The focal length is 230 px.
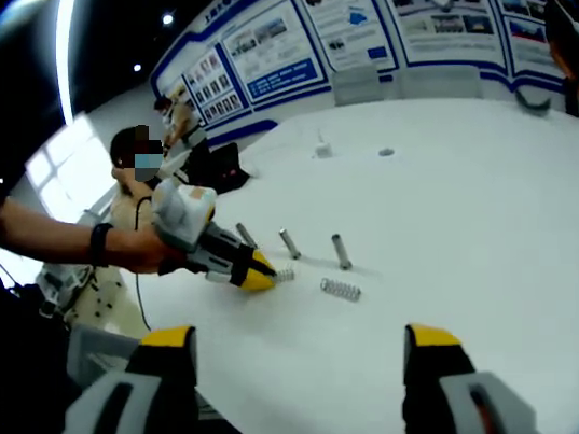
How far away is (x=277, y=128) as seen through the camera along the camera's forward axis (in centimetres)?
112.6

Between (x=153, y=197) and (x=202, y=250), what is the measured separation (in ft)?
0.310

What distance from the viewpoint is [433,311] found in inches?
7.61

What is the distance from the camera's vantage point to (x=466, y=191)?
30.1 cm

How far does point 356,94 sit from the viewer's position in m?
1.705

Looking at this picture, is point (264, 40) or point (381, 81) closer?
point (381, 81)

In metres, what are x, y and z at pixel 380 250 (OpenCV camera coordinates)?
(0.125, 0.046, 0.293)

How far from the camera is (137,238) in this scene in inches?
10.08

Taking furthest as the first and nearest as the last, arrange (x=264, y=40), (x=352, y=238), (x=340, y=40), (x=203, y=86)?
1. (x=203, y=86)
2. (x=264, y=40)
3. (x=340, y=40)
4. (x=352, y=238)

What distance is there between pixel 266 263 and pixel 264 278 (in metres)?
0.028

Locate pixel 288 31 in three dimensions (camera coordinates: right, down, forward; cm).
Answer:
(-4.2, -193.0, 177.4)

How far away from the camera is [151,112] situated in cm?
361.1

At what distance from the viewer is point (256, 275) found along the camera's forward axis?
0.301 m

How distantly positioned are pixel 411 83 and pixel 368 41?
1.218m

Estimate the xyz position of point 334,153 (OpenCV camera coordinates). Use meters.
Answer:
(0.123, -0.176, 0.598)

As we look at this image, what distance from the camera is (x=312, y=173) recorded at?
55.2cm

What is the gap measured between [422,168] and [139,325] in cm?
212.6

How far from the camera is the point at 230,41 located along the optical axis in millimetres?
2136

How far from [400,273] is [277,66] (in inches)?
103.17

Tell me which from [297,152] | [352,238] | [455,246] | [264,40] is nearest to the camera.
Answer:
[455,246]

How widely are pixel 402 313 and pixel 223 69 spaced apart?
3.281m

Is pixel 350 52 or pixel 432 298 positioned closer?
pixel 432 298

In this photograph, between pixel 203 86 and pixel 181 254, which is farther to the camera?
pixel 203 86
